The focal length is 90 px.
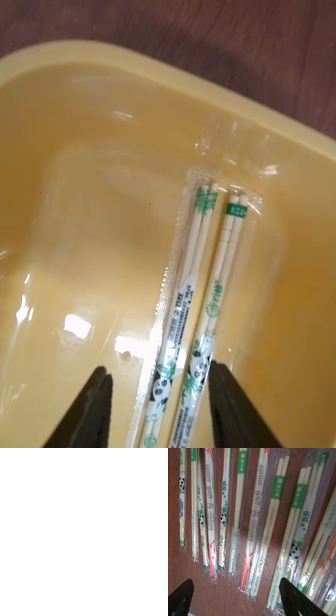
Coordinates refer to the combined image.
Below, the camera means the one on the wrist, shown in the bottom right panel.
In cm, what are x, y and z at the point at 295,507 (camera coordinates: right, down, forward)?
(5.3, -3.0, 12.8)

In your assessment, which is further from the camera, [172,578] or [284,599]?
[172,578]

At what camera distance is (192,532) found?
0.16m

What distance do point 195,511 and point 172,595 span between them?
0.419 feet

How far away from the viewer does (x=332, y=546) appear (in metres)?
0.13

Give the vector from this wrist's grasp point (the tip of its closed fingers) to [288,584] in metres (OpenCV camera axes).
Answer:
(0.048, -0.004, 0.001)

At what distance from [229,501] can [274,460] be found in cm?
7.8

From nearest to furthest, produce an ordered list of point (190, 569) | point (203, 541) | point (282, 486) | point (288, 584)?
1. point (288, 584)
2. point (282, 486)
3. point (203, 541)
4. point (190, 569)

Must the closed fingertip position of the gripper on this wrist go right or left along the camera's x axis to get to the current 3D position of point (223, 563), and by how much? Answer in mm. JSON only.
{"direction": "left", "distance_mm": 37}

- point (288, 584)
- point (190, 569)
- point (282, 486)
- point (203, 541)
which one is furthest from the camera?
point (190, 569)

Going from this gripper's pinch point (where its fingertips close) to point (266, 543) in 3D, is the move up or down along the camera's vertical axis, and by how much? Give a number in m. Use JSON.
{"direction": "up", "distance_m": 0.034}

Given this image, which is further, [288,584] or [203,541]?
[203,541]

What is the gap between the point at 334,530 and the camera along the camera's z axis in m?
0.13

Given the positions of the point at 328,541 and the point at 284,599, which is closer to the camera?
the point at 284,599

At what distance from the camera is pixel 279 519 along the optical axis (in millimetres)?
139

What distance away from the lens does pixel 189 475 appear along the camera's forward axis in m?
0.14

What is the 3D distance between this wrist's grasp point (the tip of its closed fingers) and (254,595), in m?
0.09

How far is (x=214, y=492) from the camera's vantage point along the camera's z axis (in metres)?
0.14

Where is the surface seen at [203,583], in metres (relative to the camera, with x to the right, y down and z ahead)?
(-0.101, 0.100, 0.184)

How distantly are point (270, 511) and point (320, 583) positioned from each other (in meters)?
0.11

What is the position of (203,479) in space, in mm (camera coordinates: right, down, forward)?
(-81, -81, 145)

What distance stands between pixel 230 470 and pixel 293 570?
0.16 metres

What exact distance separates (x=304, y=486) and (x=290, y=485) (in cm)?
1.5

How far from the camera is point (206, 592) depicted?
187 millimetres

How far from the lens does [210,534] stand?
6.16 inches

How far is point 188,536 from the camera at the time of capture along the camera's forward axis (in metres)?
0.17

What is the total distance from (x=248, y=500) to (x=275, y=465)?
0.05 metres
